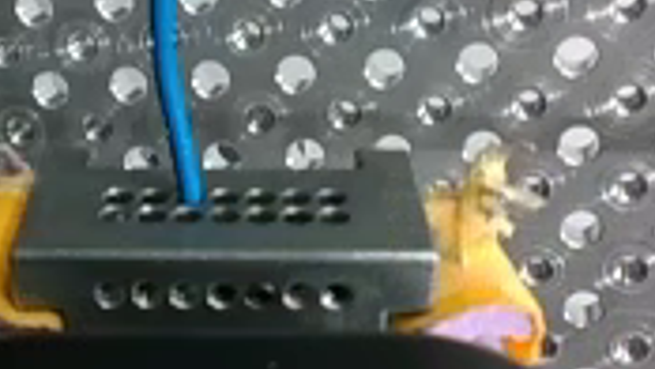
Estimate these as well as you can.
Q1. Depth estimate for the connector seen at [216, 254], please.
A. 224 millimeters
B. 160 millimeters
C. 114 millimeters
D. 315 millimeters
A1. C

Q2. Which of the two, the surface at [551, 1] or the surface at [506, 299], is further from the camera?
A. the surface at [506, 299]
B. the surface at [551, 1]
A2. B

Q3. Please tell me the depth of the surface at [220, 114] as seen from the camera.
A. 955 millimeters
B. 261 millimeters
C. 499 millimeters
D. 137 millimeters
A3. B

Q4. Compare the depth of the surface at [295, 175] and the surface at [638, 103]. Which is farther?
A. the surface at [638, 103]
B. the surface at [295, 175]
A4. A

